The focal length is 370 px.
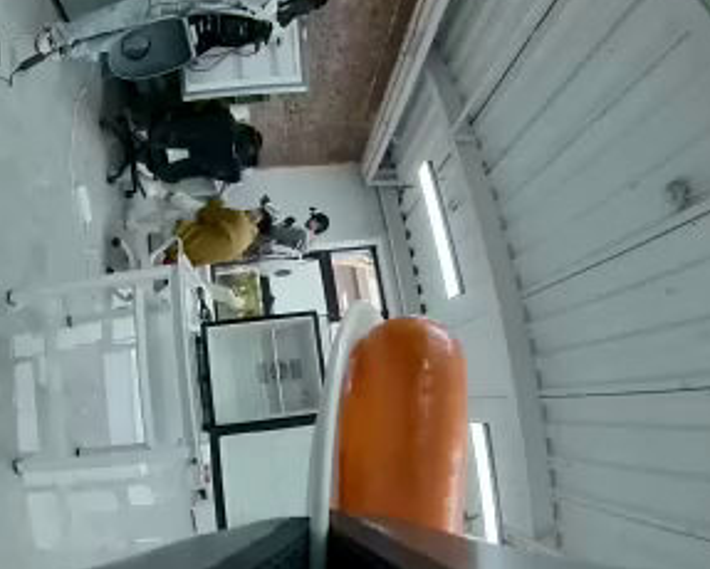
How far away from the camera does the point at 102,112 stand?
2.338 metres

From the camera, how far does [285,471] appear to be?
1.163 m

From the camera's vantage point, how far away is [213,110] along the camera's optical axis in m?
2.701

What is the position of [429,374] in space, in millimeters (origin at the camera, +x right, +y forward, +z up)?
(25, 121, -30)

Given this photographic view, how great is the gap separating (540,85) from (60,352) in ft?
10.428

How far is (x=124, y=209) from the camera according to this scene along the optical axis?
2652 millimetres

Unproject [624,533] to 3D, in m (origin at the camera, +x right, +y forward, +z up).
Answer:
(1.611, 1.650, -1.365)

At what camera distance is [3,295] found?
44.81 inches

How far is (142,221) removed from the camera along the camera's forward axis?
2676 millimetres

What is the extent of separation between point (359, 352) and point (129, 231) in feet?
10.241

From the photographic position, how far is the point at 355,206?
184.54 inches

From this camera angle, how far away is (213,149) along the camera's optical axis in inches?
105.59

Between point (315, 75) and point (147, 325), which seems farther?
point (315, 75)

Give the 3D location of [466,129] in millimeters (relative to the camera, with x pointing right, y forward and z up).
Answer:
(925, 3017, 1286)

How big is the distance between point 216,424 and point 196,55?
2.011m

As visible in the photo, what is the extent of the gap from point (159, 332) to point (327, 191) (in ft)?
11.615

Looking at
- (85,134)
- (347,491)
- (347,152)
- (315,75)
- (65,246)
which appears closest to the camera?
(347,491)

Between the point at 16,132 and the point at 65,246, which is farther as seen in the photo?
the point at 65,246

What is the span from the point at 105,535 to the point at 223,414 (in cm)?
120.2

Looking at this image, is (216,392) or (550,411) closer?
(216,392)

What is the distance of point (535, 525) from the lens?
7.282 feet

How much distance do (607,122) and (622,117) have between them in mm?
105

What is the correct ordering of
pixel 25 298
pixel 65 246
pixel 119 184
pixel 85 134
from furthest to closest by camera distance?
pixel 119 184 > pixel 85 134 > pixel 65 246 > pixel 25 298
